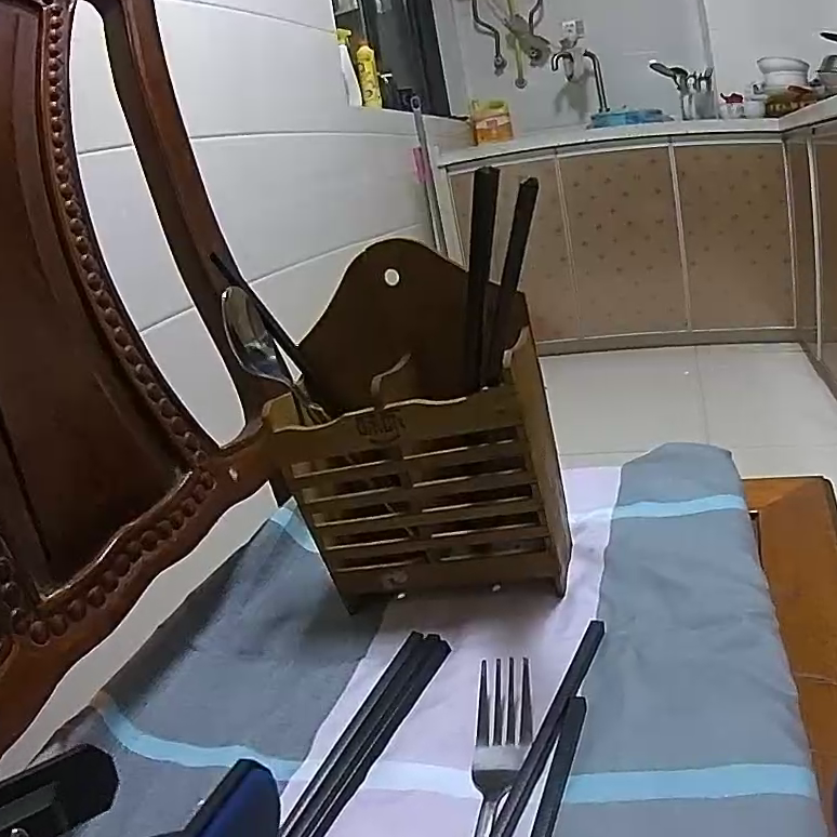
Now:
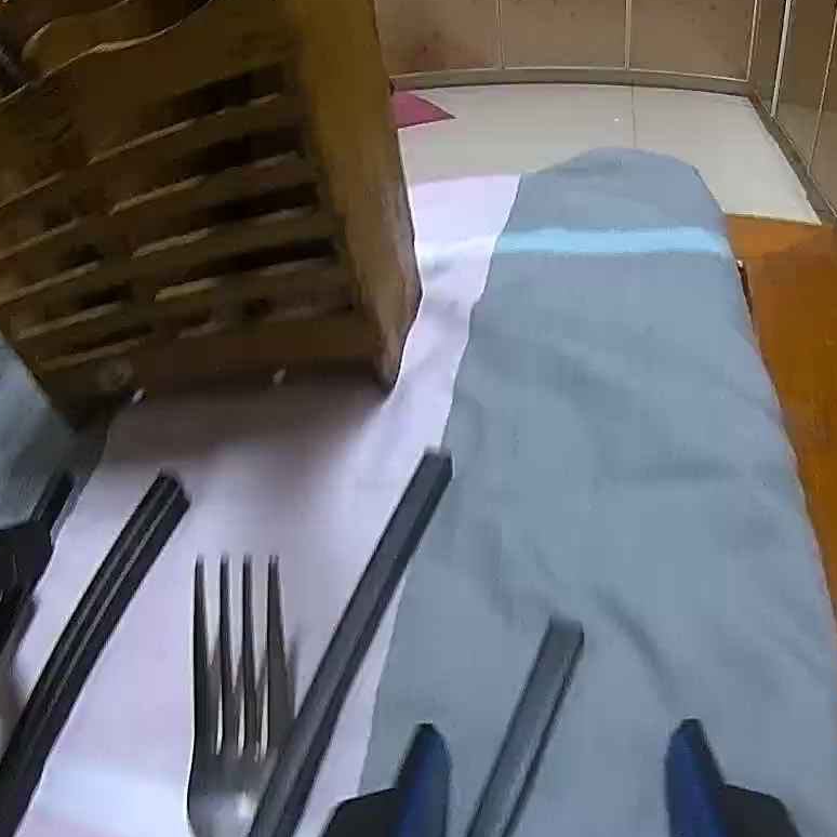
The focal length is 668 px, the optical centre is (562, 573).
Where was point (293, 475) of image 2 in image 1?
[514, 636]
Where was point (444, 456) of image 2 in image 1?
[601, 622]
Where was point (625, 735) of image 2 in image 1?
[690, 722]
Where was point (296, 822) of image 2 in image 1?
[535, 771]
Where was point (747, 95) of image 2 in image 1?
[796, 341]
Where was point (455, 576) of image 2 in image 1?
[608, 672]
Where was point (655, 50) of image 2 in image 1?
[712, 308]
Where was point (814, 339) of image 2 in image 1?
[794, 549]
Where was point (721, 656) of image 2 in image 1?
[733, 691]
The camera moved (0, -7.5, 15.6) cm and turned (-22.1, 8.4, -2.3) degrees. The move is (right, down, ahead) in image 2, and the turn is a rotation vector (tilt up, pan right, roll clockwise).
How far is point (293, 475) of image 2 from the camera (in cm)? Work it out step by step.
Same point in image 1: (514, 636)
Lens distortion: too large to triangulate
Depth ≈ 17.4 cm
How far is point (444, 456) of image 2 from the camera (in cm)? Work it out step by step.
Same point in image 1: (601, 622)
Lens distortion: small
Without the rotation = (601, 622) rotated by (22.1, -8.4, 2.3) degrees = (504, 356)
Shift in y = 356 − 456 = -100 px
Pixels from centre = 356 − 573 = -217 px
Depth = (focal length × move down − pixels from centre × move ahead) / shift = (668 × (-7.5) − (-217) × 15.6) / (-100) = (-5010 − (-3385.2)) / (-100) = -1624.8 / (-100) = 16.2 cm
